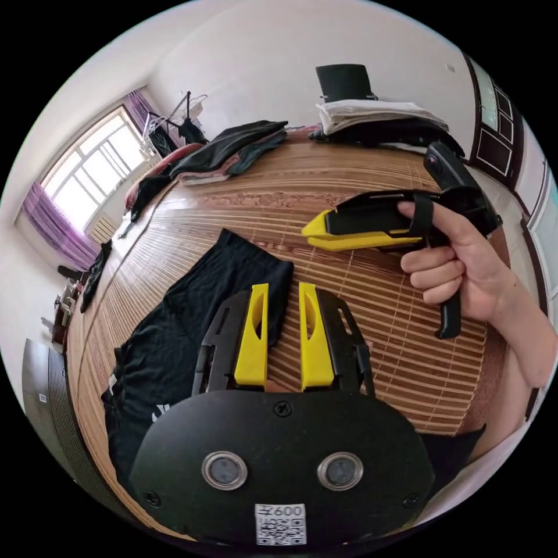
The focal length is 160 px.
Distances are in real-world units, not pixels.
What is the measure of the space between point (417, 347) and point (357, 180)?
340 mm

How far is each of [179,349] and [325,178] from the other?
1.619ft

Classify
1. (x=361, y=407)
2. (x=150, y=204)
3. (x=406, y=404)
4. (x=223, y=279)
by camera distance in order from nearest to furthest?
1. (x=361, y=407)
2. (x=406, y=404)
3. (x=223, y=279)
4. (x=150, y=204)

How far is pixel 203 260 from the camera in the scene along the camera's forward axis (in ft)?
1.249

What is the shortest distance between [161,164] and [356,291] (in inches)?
65.55

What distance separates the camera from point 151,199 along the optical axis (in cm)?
77.0

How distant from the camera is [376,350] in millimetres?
194

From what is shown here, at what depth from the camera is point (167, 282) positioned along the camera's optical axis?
1.301 ft

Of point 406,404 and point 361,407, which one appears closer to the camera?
point 361,407

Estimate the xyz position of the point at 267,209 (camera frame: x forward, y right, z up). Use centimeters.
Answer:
(35.1, -3.6, 17.2)

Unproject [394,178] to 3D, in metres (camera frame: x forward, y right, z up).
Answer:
(0.270, 0.247, 0.237)

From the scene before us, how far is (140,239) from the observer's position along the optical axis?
608 mm

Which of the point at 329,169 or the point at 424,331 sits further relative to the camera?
the point at 329,169

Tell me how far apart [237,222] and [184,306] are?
0.235 meters

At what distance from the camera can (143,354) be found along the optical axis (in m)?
0.300

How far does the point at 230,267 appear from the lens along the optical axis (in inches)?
13.45

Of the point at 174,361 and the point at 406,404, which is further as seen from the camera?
the point at 174,361

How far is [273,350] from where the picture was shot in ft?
0.800

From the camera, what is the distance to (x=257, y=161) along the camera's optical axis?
20.82 inches

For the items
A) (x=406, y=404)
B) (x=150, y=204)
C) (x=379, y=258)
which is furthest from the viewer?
(x=150, y=204)

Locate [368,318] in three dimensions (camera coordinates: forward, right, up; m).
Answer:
(0.215, 0.122, -0.048)

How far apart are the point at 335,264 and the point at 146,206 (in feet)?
3.891

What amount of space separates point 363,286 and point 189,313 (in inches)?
13.58
